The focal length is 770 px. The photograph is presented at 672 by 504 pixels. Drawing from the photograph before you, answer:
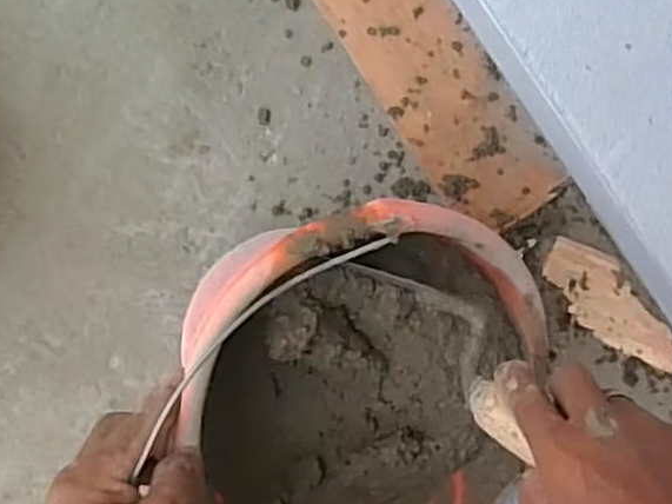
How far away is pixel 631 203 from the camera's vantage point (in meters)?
0.385

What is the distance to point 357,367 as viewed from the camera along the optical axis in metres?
0.496

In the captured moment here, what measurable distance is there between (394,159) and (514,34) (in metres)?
0.240

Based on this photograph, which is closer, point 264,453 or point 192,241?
point 264,453

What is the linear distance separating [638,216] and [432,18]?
254 mm

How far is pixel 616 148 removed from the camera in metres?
0.381

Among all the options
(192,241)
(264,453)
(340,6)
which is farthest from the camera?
(192,241)

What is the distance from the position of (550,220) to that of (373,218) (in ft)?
0.694

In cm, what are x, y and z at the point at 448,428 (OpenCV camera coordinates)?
(7.8, 11.9, 52.6)

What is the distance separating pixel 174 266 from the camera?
65.1cm

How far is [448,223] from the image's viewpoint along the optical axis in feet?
1.526

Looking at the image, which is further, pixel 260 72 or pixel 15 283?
pixel 15 283

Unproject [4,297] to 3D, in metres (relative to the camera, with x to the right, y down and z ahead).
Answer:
(-0.273, 0.036, 0.679)

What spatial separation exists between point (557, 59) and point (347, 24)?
237 mm

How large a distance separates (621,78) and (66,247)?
474mm

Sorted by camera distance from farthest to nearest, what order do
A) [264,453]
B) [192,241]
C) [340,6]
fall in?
[192,241] > [340,6] > [264,453]

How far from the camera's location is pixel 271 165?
0.619 meters

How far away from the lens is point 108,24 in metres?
0.610

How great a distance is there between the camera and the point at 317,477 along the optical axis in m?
0.503

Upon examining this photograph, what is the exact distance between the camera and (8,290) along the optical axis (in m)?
0.677

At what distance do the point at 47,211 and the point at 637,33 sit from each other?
489 mm

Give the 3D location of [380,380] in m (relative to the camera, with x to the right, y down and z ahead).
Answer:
(0.031, 0.084, 0.515)
